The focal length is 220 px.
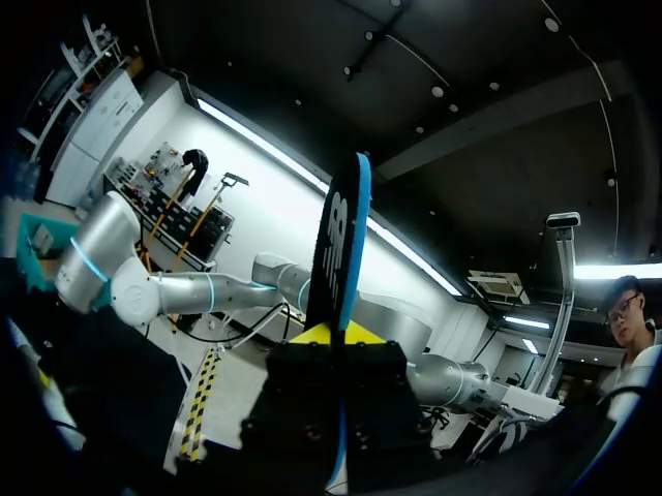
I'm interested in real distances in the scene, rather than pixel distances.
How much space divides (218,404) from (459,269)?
15.116ft

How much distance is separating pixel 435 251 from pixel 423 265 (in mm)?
392

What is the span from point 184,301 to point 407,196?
3.65 m

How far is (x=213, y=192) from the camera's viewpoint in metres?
2.70

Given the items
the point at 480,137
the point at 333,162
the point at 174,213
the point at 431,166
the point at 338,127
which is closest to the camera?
the point at 480,137

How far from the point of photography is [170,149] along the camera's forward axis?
2600 millimetres

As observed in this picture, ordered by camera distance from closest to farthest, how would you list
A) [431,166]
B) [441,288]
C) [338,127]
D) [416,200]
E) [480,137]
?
[480,137] → [431,166] → [338,127] → [416,200] → [441,288]

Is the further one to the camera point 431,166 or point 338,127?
point 338,127

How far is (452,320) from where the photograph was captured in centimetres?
449.7

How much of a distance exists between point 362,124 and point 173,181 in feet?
9.63

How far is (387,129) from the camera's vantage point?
8.166 ft

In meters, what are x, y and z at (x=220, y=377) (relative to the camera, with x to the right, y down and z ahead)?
(-1.097, 1.283, 1.575)

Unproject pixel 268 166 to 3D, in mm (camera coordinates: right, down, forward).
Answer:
(-1032, -1176, 3093)

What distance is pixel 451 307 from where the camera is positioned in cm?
449.1

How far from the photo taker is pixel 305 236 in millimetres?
3220

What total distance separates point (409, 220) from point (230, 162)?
3067 millimetres

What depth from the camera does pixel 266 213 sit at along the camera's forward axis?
9.967 ft

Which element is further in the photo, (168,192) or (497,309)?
(497,309)

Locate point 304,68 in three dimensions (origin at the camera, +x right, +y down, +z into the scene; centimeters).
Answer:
(-38.9, -218.5, 205.6)

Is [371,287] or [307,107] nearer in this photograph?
[307,107]

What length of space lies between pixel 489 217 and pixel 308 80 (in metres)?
3.29

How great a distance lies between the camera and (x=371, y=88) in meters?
1.98

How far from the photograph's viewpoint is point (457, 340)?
4.20 meters
